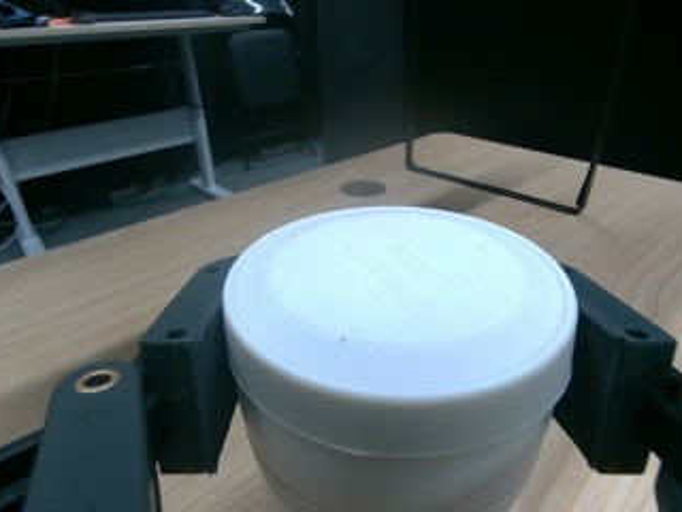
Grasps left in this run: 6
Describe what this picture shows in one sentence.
A black gripper holds a white lidded container over a wood-grain table, with another desk and a chair in the dim background.
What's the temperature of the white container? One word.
Unknown
In terms of distance from the camera, does point (99, 171) exceed the jar @ (401, 310)?
yes
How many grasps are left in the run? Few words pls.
6 grasps left
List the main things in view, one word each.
Container, gripper, table, desk, chair
